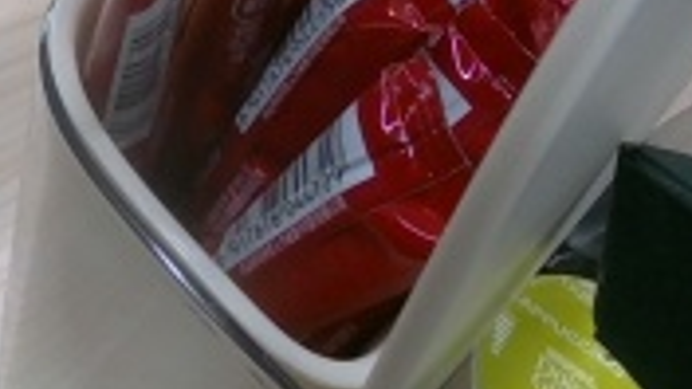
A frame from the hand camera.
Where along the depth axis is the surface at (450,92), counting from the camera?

Depth: 12.6 cm.

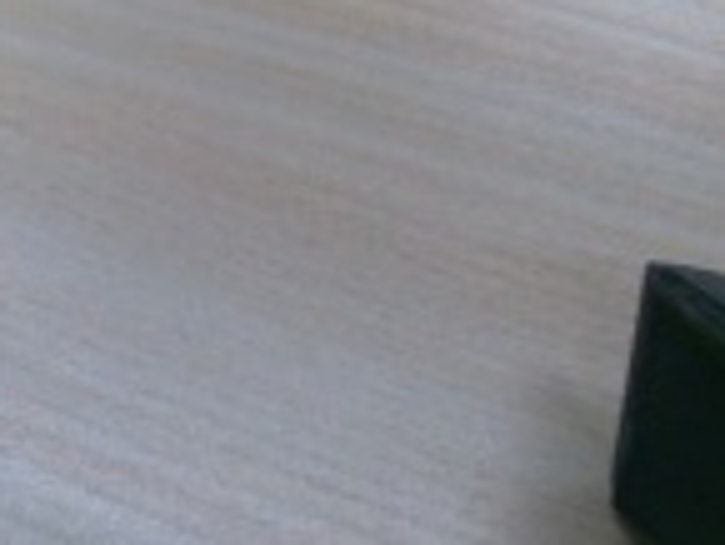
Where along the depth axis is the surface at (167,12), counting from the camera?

Depth: 13.6 cm.

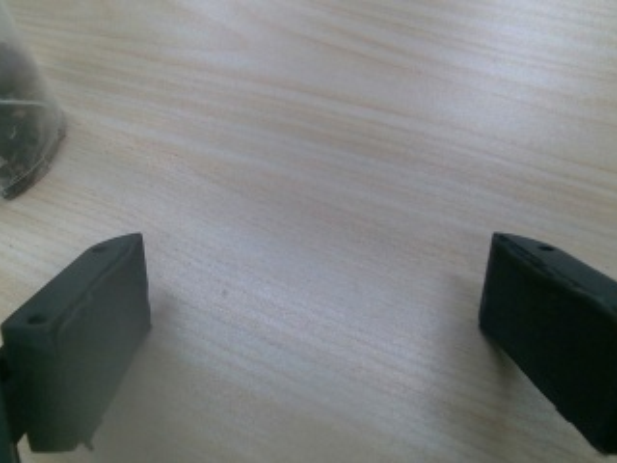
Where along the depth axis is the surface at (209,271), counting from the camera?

Depth: 11.3 cm.

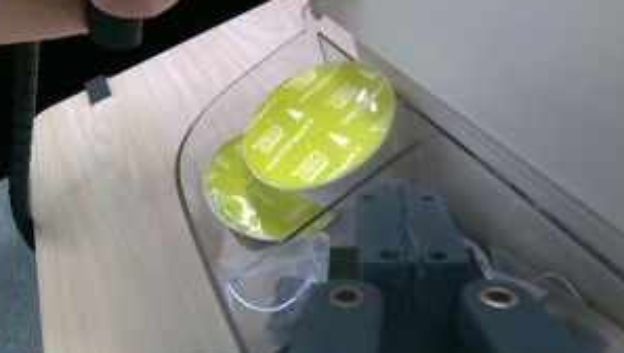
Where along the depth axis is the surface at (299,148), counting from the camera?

Depth: 14.5 cm.

